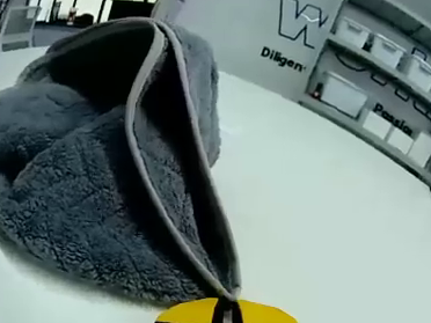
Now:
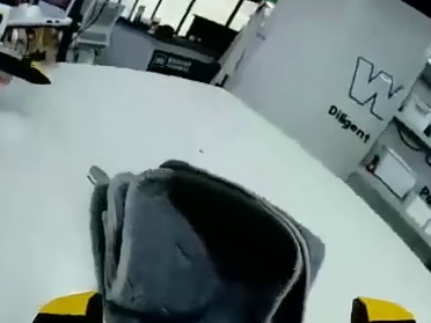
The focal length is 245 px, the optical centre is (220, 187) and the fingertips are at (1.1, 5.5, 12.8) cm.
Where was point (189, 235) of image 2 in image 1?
[66, 91]
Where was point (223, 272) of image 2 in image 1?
[99, 108]
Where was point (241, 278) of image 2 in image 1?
[117, 103]
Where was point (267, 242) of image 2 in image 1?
[134, 52]
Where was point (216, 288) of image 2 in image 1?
[87, 119]
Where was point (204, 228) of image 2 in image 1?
[83, 84]
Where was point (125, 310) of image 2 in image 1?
out of view
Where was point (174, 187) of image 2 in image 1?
[55, 65]
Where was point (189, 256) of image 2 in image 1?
[62, 104]
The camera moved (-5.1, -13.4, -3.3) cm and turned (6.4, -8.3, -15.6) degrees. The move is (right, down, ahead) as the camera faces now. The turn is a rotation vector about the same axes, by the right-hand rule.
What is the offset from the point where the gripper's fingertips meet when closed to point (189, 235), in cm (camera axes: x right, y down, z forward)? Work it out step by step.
In image 1: (66, 91)
Lens distortion: too large to triangulate
Depth ≈ 21.6 cm
Right of the camera ≈ -2.8 cm
Down from the camera ≈ 4.4 cm
From the fingertips = (right, down, depth) - fingertips = (-2.8, 4.4, 21.6) - (1.1, 5.5, 12.8) = (-3.9, -1.1, 8.8) cm
If I closed now, would that point be between the fingertips? no
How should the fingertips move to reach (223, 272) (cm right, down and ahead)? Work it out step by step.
In image 1: (99, 108)
Lens distortion: too large to triangulate
Depth ≈ 20.7 cm
Right of the camera ≈ 0.2 cm
Down from the camera ≈ 7.5 cm
From the fingertips = (right, down, depth) - fingertips = (0.2, 7.5, 20.7) - (1.1, 5.5, 12.8) = (-0.9, 2.0, 7.9) cm
If I closed now, would that point be between the fingertips? no
